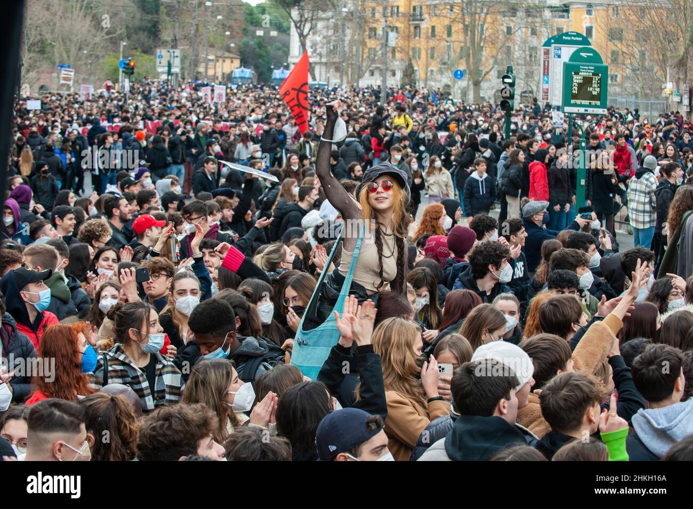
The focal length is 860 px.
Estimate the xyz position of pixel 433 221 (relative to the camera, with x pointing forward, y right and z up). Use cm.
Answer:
(914, 92, 35)

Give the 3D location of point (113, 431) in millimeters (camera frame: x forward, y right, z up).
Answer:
(3646, -984, -749)

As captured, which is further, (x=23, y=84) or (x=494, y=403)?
(x=23, y=84)

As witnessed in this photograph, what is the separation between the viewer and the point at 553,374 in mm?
4117

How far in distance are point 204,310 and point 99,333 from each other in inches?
45.4

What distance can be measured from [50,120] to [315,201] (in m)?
18.8

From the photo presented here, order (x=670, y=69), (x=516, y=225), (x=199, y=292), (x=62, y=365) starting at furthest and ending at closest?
(x=670, y=69), (x=516, y=225), (x=199, y=292), (x=62, y=365)

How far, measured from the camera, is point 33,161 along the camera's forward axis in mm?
17547

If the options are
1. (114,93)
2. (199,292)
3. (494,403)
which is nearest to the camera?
(494,403)

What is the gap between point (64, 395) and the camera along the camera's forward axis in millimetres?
4559

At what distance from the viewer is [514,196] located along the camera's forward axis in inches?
582

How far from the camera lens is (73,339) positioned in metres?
4.62

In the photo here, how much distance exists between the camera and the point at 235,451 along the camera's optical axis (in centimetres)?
329

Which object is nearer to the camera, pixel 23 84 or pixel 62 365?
pixel 62 365

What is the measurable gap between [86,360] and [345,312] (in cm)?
158

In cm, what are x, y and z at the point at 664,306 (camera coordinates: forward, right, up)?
(622, 230, -38)

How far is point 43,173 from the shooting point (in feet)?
52.6

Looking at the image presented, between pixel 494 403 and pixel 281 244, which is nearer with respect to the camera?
pixel 494 403

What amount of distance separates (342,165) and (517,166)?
3.17m

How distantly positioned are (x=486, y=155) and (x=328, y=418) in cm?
1384

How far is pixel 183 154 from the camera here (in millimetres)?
20469

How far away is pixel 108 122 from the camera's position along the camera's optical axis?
31.6 meters

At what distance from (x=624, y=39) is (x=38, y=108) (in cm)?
2973
